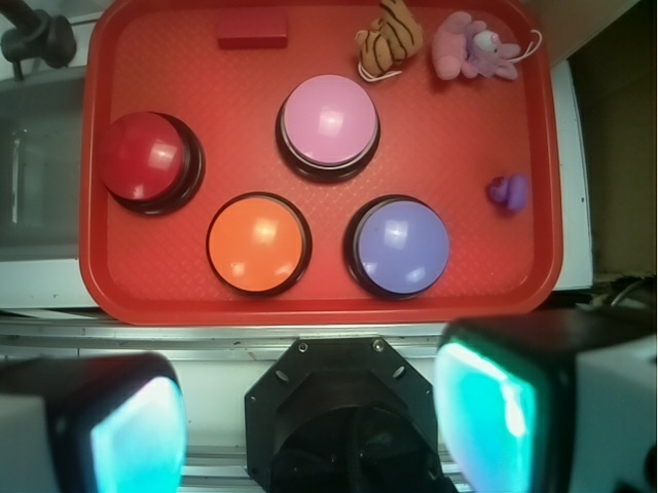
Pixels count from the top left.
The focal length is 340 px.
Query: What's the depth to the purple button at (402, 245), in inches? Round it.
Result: 10 in
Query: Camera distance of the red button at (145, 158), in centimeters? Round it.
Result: 26 cm
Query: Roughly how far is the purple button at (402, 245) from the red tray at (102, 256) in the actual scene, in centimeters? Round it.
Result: 26 cm
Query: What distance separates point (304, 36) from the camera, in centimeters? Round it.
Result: 30 cm
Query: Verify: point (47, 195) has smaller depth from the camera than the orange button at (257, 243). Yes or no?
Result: No
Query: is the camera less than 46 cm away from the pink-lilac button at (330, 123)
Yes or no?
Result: Yes
